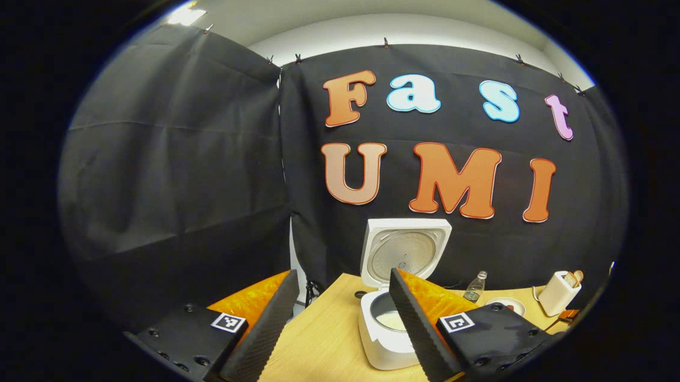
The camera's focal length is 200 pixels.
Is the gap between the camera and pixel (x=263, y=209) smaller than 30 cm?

Nope.

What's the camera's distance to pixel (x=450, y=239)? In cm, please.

67.0 cm.

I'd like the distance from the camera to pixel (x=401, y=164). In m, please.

0.745 m.

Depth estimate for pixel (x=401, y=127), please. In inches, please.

28.8 in.

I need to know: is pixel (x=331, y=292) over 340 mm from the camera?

Yep.

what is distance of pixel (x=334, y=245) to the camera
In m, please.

1.027 m.

